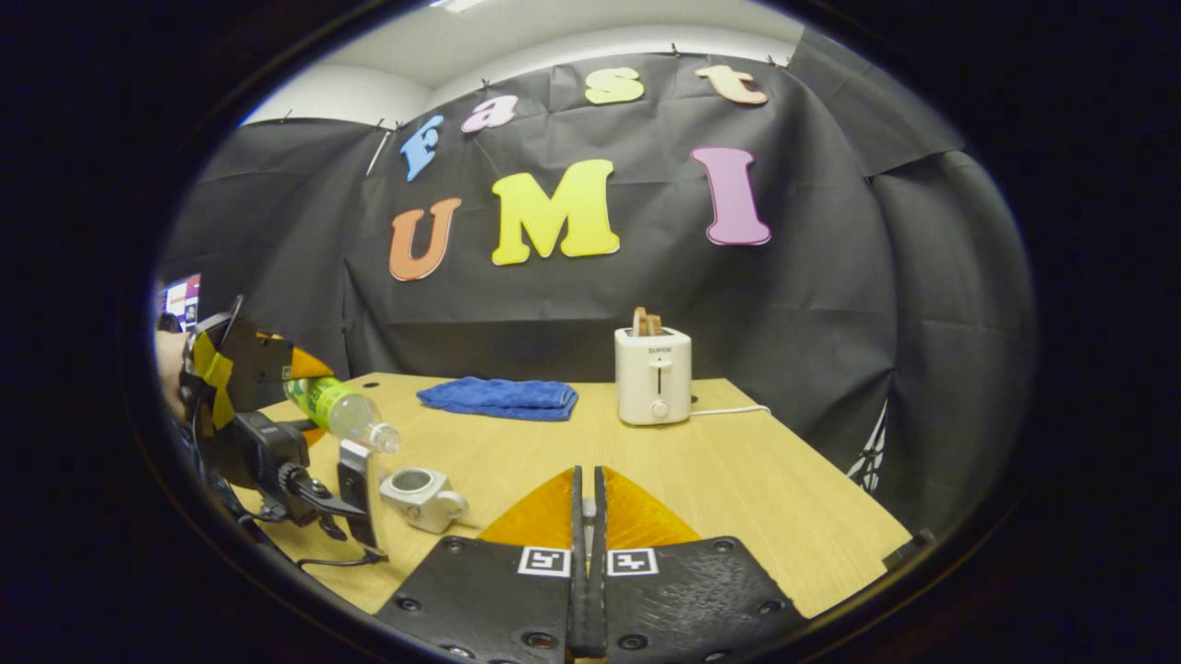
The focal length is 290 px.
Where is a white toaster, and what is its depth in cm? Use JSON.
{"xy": [652, 373], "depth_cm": 46.5}
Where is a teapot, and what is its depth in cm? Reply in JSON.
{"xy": [420, 493], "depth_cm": 19.3}
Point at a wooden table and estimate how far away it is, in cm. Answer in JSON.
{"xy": [738, 488], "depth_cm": 26.9}
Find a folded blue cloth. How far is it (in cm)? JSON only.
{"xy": [498, 397], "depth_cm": 59.6}
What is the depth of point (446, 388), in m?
0.638
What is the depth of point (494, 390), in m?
0.648
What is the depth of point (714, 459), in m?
0.346
